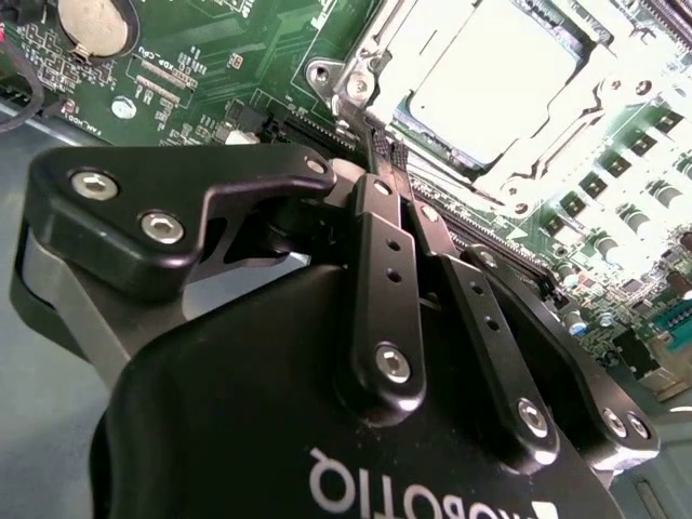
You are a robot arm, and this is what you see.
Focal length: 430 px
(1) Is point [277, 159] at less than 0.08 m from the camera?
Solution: No.
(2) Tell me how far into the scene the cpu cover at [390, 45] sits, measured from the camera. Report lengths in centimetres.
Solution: About 13.1 cm.
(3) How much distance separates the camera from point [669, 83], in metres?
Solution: About 0.143 m.
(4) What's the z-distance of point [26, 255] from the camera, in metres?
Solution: About 0.077 m.
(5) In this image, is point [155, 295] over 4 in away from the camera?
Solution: No.
